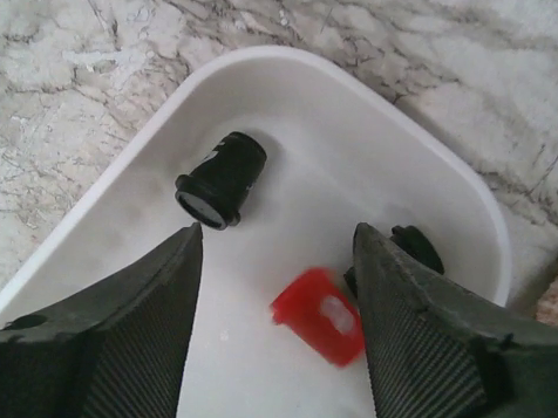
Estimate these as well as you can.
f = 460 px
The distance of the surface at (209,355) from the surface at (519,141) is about 22.0 centimetres.
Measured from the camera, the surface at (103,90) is 24.8 centimetres away.
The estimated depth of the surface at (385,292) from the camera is 10.6 centimetres.
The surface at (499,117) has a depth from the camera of 27.7 centimetres.
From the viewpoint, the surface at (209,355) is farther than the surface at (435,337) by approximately 16.2 centimetres.
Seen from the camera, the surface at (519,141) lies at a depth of 27.6 centimetres.
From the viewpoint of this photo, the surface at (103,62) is 25.0 centimetres away.
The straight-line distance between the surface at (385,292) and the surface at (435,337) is 3.3 centimetres.
